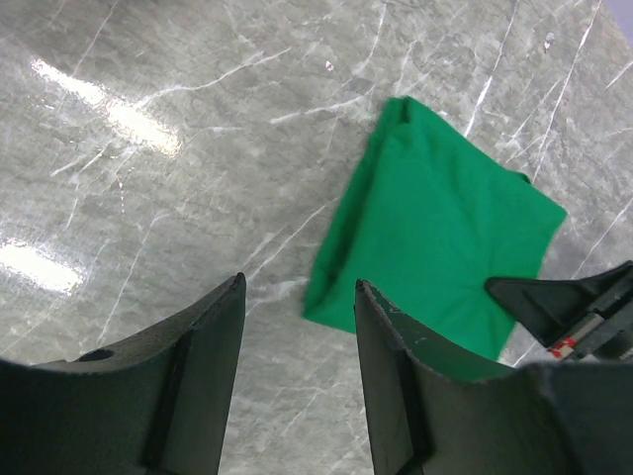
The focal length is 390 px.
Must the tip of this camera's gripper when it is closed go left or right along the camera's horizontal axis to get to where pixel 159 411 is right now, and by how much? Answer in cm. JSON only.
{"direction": "left", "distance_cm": 2.3}

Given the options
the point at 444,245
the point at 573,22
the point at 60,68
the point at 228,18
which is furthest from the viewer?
the point at 573,22

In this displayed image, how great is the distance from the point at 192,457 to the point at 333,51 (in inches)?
11.67

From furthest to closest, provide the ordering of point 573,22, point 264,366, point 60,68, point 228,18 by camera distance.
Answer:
point 573,22
point 264,366
point 228,18
point 60,68

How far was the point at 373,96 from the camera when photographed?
12.72 inches

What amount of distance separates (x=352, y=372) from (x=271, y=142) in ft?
0.707

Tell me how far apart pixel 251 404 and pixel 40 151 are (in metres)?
0.238

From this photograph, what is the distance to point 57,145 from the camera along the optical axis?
24.1cm

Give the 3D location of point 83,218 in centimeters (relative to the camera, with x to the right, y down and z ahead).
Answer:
(-15.2, -1.4, 25.2)

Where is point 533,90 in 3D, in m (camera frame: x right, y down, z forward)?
(0.225, -0.154, 0.395)

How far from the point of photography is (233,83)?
27.8 centimetres

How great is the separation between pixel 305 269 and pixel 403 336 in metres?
0.233

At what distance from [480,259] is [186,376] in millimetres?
340

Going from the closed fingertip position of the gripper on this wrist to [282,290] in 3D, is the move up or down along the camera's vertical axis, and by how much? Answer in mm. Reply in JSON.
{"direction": "down", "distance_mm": 23}

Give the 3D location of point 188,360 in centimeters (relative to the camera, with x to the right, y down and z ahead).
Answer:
(-2.8, 2.7, 8.5)

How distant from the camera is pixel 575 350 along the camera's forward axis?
1.024 ft

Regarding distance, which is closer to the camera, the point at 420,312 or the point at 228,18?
the point at 228,18

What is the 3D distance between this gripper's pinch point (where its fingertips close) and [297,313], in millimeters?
180

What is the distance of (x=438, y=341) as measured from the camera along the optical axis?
0.288 feet

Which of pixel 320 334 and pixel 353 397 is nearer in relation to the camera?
pixel 320 334

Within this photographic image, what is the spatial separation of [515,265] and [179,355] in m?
0.376

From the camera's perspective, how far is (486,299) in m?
0.378

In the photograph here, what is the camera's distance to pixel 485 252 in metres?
0.369

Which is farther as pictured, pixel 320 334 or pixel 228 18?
pixel 320 334

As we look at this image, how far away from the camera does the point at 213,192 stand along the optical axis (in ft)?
0.928

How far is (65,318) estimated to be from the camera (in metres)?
0.256

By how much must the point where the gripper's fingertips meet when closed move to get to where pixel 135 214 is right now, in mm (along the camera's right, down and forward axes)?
(-117, -35, 115)
